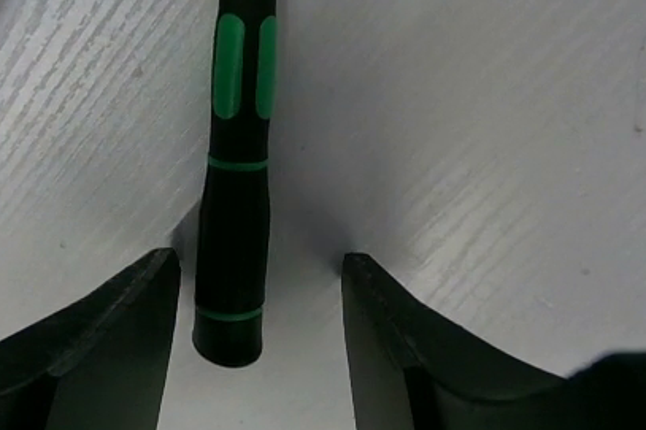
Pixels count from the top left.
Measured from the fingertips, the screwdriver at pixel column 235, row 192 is 1 inch away.
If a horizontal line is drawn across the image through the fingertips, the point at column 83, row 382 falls below it.
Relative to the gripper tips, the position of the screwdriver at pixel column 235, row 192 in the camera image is higher.
